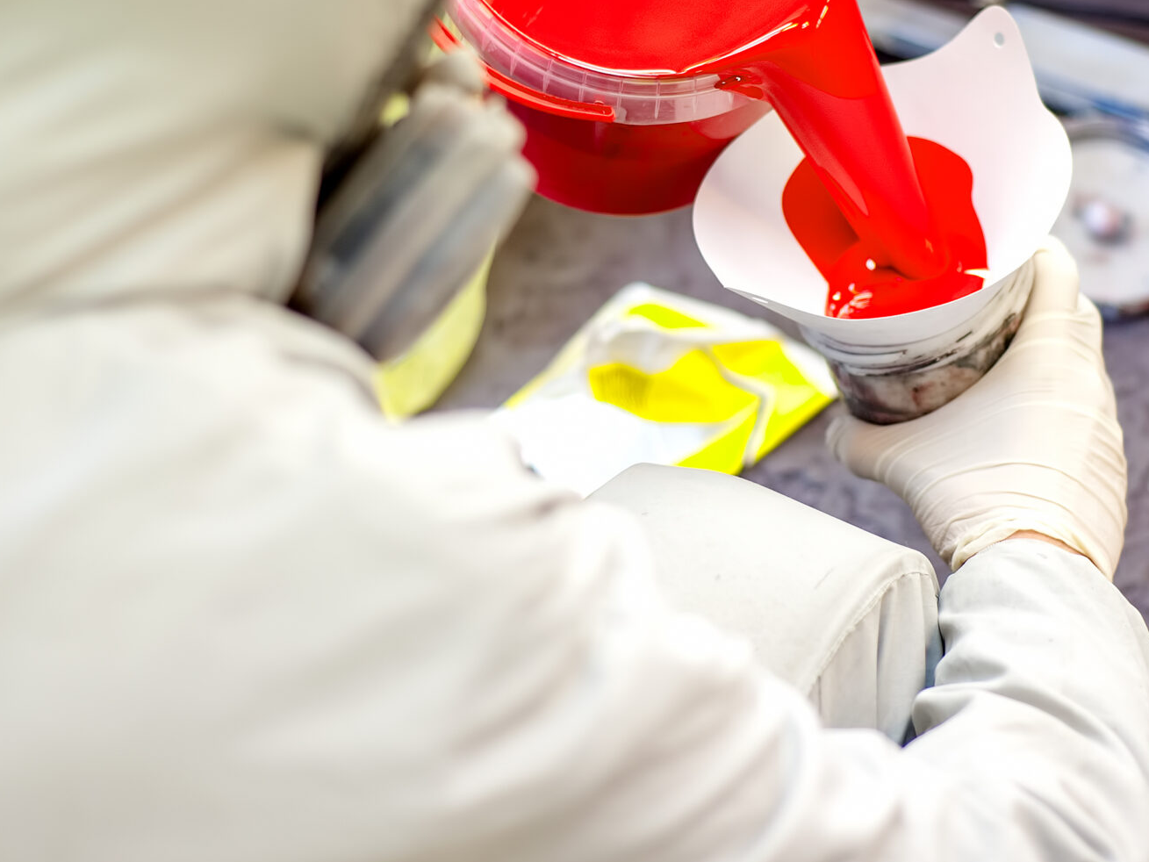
**narrower than 7cm, the paper filter funnel?**
No.

**What's the actual width across the white latex glove? Measure in centimeters.**
8.8cm.

**how far the white latex glove at (x=1012, y=439) from the paper filter funnel at (x=1005, y=205)
Measure in centimeters.**
9.9cm.

